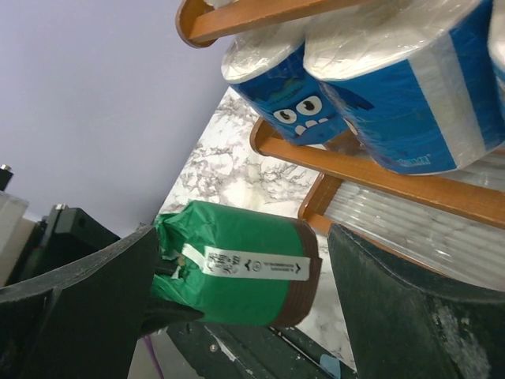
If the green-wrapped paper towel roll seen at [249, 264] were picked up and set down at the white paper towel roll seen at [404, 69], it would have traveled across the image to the right.
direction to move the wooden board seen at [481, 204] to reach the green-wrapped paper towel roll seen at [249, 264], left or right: left
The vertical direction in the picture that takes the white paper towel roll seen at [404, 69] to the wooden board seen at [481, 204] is down.
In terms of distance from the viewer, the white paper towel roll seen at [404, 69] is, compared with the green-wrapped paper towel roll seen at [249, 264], closer.
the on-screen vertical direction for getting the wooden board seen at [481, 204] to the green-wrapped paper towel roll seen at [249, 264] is down
